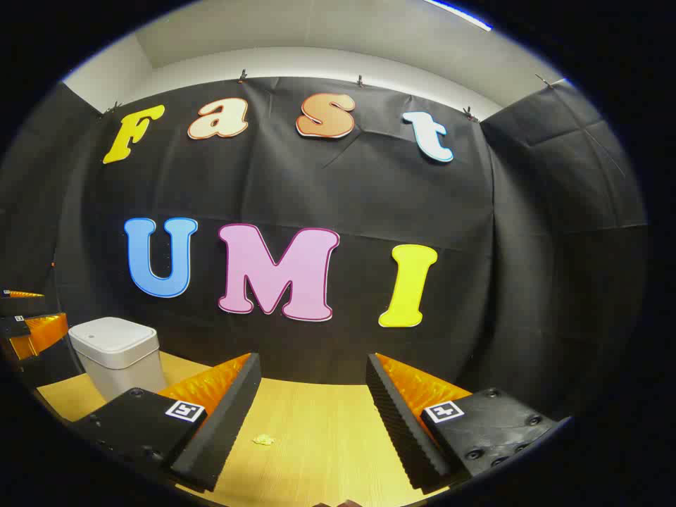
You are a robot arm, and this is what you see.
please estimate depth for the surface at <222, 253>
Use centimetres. 56.7 cm.
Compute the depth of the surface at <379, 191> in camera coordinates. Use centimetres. 62.1 cm.
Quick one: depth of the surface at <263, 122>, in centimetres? 58.9 cm.
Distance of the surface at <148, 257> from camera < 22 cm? Nope.
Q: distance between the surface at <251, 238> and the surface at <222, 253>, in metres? 0.100 m.
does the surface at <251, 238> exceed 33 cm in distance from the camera Yep.
